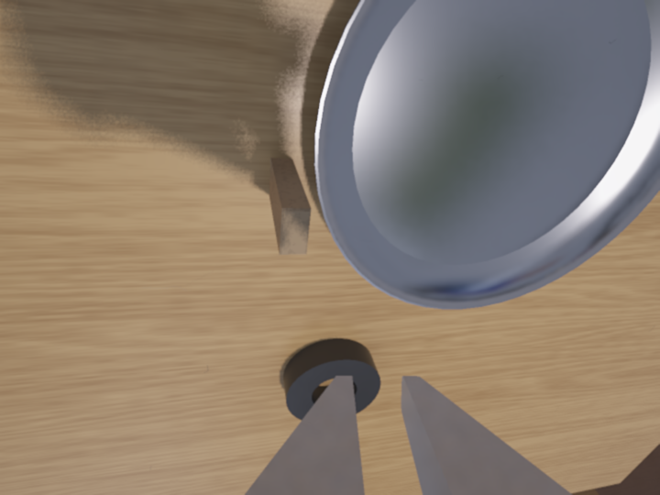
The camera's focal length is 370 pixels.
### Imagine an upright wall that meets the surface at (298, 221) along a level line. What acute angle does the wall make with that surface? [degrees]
90°

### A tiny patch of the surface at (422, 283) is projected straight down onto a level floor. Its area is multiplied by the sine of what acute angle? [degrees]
58°

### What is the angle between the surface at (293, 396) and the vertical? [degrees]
90°

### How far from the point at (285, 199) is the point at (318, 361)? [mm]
135 mm

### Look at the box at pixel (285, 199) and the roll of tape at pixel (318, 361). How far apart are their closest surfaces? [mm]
109 mm

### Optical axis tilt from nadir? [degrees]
34°

